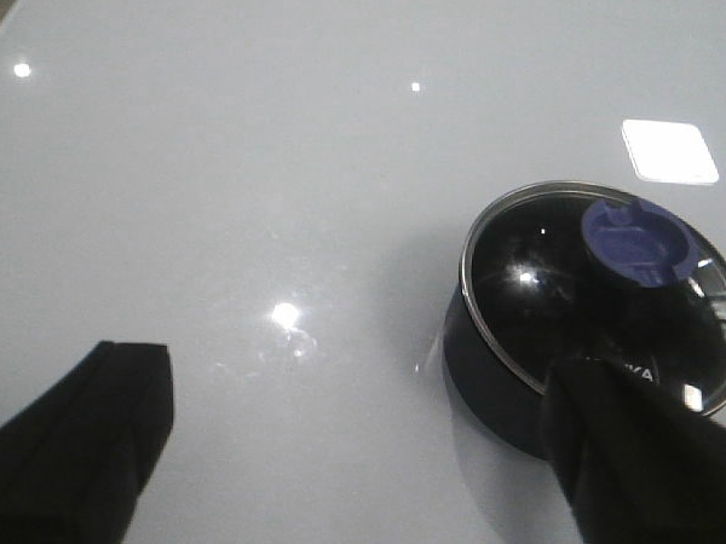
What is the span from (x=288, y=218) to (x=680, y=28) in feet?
1.772

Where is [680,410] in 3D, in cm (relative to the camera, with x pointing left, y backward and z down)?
(-4.6, -8.7, 2.0)

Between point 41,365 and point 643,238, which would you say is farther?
point 41,365

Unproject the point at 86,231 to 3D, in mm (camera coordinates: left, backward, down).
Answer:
(212, -457, -31)

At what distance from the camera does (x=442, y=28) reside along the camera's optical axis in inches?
25.79

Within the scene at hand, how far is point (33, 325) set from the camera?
409mm

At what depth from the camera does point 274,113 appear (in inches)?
21.71

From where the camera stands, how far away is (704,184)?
543 millimetres

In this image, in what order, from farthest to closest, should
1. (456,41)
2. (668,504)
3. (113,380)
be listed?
(456,41), (113,380), (668,504)

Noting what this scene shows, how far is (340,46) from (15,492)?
0.607m

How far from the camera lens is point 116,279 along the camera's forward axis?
435 millimetres

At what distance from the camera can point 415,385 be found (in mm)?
408

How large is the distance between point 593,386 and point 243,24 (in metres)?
0.623

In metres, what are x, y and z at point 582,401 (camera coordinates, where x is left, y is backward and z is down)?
(-0.034, -0.094, 0.020)

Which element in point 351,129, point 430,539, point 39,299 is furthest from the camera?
point 351,129

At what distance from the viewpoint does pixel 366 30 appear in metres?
0.640

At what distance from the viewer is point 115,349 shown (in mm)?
104

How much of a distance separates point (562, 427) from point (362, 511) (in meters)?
0.287

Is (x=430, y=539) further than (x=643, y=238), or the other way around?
(x=430, y=539)

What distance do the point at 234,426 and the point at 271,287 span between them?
107 mm

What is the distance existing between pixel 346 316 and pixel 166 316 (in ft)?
0.419

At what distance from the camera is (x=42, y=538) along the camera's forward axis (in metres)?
0.070

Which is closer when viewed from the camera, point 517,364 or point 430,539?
point 517,364
